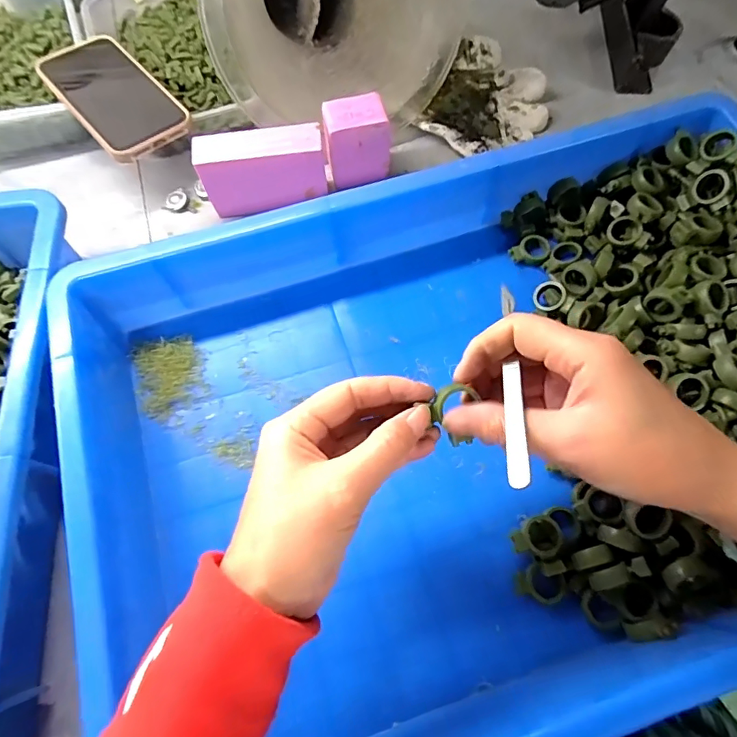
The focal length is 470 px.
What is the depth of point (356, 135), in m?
0.413
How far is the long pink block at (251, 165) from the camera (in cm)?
42.3
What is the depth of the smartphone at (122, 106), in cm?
43.0
